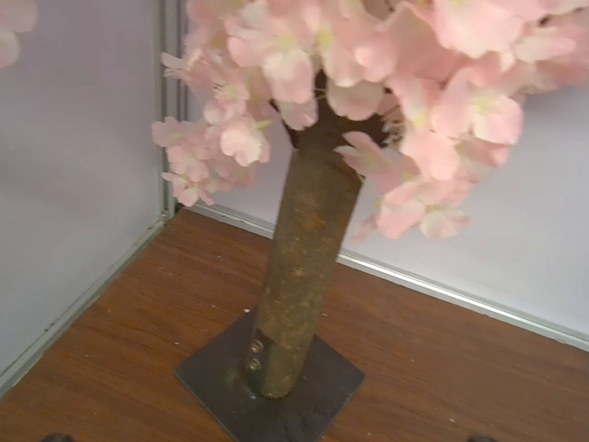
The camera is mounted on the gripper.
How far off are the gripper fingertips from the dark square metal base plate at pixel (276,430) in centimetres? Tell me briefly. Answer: Looks like 28 cm.
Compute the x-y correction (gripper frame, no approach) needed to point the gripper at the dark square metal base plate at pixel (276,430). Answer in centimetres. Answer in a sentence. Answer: It's 1 cm to the right and 23 cm down.
